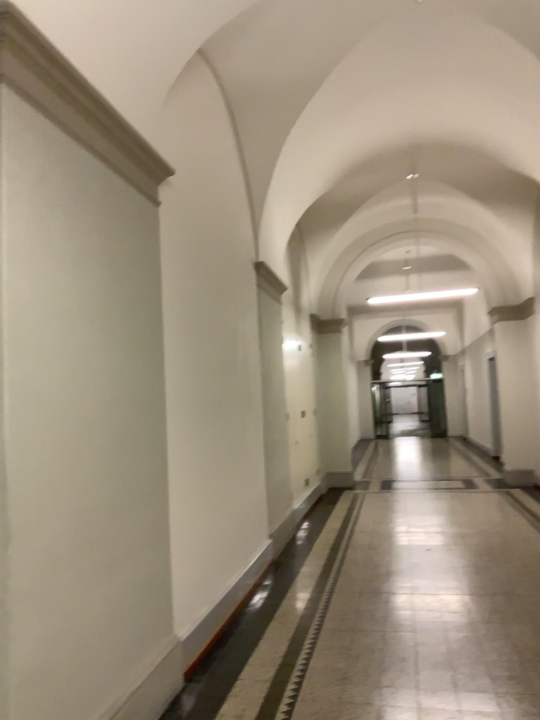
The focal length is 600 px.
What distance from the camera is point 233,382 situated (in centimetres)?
451

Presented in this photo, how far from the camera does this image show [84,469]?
255 cm

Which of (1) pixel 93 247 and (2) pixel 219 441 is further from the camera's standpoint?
(2) pixel 219 441

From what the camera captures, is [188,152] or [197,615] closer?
[197,615]

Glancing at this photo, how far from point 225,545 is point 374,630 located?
1.17 metres

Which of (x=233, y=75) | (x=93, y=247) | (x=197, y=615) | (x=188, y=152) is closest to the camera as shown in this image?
(x=93, y=247)

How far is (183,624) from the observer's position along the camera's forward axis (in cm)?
370

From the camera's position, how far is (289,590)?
4.77m

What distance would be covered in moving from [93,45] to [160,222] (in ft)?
3.38

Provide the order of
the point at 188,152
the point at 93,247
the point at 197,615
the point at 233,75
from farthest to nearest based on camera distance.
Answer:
the point at 233,75, the point at 188,152, the point at 197,615, the point at 93,247

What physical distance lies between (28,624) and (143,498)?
3.58 feet

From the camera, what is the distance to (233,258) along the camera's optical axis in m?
4.66

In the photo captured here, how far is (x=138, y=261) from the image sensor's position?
3.30 m

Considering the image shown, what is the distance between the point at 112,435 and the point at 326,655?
1.94 meters

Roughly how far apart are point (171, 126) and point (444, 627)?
3.77m

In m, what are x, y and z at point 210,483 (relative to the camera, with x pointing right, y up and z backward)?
(-0.41, -0.93, -4.22)

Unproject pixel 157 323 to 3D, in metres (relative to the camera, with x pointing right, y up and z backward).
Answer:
(-0.66, 0.17, -3.56)

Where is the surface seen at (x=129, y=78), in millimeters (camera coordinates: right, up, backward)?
(-746, 1462, -3205)

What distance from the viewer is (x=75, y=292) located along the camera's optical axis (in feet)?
8.43

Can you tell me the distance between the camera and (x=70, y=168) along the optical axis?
264cm

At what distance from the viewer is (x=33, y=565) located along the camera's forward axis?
2.22 m

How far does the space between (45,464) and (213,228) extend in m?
2.81

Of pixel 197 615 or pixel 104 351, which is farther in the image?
pixel 197 615
